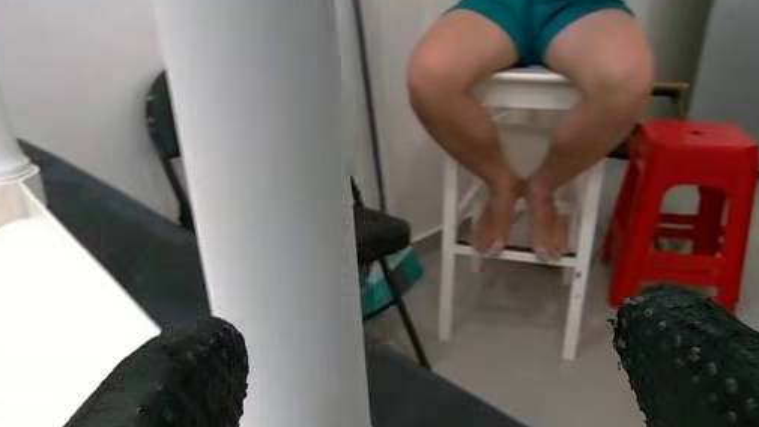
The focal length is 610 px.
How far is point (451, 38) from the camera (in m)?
1.052
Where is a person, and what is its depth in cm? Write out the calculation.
Location: (546, 18)
Edge pixels: (417, 46), (649, 97)
Span in the image = √((649 - 417)² + (97 - 46)²) = 238 px
Actual span ≈ 40.2 cm
Depth = focal length · actual span / span in the image = 610 · 40.2 / 238 = 103.0 cm
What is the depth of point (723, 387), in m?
0.074
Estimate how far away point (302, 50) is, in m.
0.140
